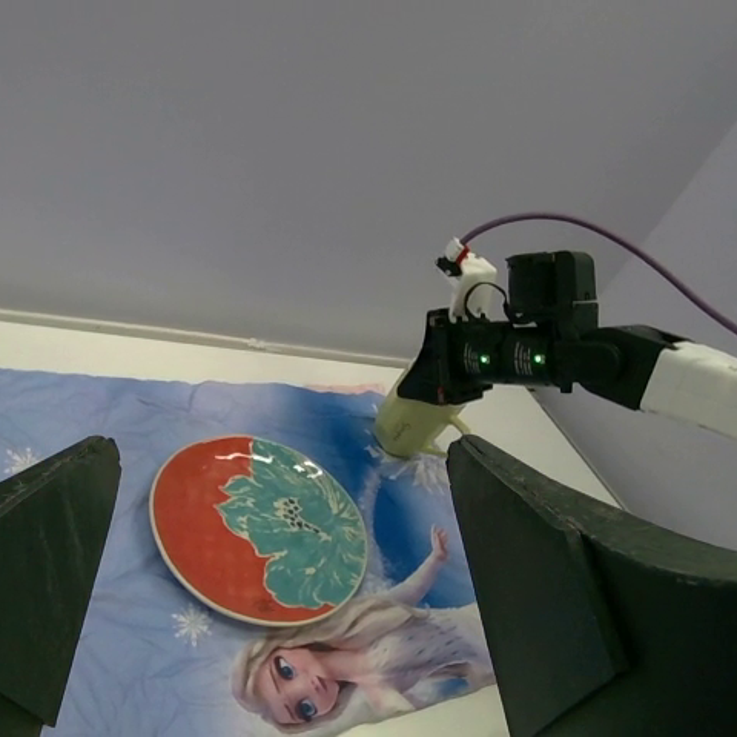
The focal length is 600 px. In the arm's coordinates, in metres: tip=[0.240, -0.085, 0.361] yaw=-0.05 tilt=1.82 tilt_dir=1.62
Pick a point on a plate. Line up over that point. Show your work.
Plate: at (260, 530)
Spot straight below the gripper: below the image
Gap right in the image ≈ 0.091 m
Gap up in the image ≈ 0.268 m
Image right, in the arm's axes = (cos(yaw), sin(yaw)) = (cos(-0.05), sin(-0.05)) = (0.999, -0.050)
Image up, in the arm's axes = (-sin(yaw), cos(yaw)) = (0.050, 0.999)
Move = gap right × image right + gap up × image up = 0.091 × (0.999, -0.050) + 0.268 × (0.050, 0.999) = (0.104, 0.263) m
Target = tip + move = (0.240, -0.085) + (0.104, 0.263) = (0.344, 0.178) m
Distance to move = √(0.104² + 0.263²) = 0.283 m
Lined up before moving (within 0.02 m)? 0.283 ≥ 0.02, so no
